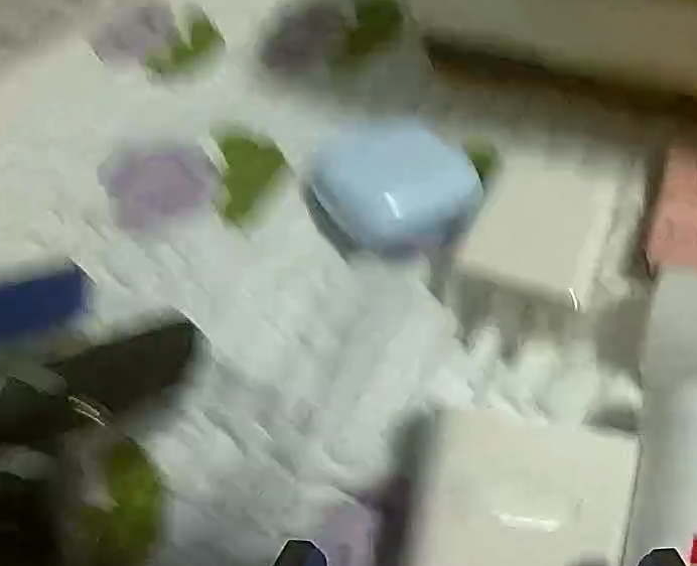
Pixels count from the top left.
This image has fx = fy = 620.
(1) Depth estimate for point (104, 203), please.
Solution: Around 0.199m
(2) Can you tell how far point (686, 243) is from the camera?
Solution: Around 0.164m
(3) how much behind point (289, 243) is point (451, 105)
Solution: Around 0.042m
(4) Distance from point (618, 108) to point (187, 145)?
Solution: Around 0.162m
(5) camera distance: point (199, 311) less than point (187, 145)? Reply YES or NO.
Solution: YES
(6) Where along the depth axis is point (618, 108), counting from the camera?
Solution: Around 0.219m
